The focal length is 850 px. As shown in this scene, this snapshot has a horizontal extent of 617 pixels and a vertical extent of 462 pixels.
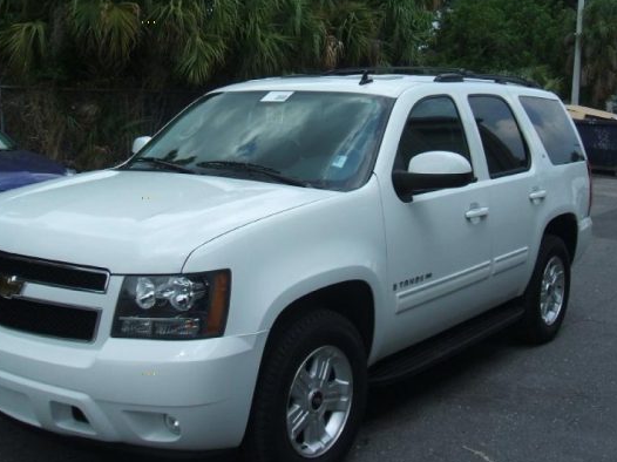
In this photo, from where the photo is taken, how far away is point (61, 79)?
1290cm

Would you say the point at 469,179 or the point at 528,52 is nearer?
the point at 469,179

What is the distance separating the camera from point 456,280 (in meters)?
4.84

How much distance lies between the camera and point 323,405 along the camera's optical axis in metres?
3.89

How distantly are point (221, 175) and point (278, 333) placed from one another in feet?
3.68

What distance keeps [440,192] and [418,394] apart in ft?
4.17

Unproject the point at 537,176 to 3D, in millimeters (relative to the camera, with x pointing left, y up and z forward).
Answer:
(-1554, 369, 5814)

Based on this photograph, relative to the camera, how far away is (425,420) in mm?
4710

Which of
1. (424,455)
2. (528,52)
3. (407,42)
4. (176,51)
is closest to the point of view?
(424,455)

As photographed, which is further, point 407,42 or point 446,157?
point 407,42

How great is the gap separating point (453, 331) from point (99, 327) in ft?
8.27

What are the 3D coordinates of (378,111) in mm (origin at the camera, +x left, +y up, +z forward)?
(-376, 642, 4602)

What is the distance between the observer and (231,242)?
3408 millimetres

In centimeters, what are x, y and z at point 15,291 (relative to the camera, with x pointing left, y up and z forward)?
(121, -25, 348)

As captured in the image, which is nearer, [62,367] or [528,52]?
[62,367]

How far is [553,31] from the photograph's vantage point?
28.3 m

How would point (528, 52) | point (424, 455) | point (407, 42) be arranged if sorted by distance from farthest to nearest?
1. point (528, 52)
2. point (407, 42)
3. point (424, 455)

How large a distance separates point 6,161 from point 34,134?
12.7 feet

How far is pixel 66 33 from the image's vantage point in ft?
40.8

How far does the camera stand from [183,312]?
3.29 metres

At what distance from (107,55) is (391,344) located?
937 cm

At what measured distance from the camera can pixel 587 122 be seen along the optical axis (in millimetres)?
20187

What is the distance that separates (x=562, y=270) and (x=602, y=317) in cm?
106
